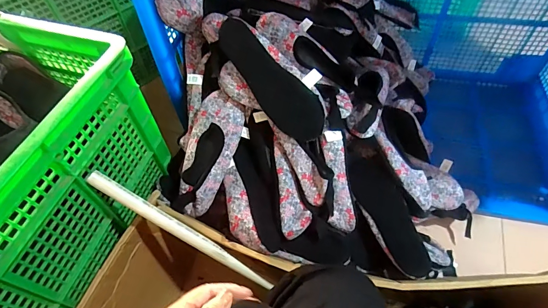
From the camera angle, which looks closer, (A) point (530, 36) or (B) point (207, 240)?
(B) point (207, 240)

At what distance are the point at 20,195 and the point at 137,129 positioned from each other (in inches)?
9.75

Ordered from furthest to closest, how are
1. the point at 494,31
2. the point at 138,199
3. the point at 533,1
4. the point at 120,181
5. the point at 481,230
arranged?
1. the point at 494,31
2. the point at 533,1
3. the point at 481,230
4. the point at 120,181
5. the point at 138,199

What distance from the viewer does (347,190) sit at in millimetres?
674

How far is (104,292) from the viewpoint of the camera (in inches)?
23.35

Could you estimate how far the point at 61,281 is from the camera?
0.56m

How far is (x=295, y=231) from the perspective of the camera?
63.9 centimetres

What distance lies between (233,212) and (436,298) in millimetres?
457

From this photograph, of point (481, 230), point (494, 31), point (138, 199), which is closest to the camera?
point (138, 199)

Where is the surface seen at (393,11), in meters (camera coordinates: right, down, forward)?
(0.349, -0.416, 1.009)

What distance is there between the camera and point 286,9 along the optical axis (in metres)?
0.89

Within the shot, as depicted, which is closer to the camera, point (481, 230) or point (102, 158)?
point (102, 158)

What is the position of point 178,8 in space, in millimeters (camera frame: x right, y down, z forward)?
(-180, -273, 648)

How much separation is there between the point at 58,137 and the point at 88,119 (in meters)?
0.06

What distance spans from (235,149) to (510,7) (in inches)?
37.42

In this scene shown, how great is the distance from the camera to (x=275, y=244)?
0.64 metres

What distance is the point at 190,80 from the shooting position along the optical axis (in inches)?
29.00

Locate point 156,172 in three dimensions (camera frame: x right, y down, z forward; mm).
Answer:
(-258, 42, 760)

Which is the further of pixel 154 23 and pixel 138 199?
pixel 154 23

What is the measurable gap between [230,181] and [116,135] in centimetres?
22.3

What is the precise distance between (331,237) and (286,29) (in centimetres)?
42.0

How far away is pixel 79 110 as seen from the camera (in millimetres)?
511

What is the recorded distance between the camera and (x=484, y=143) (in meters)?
1.05
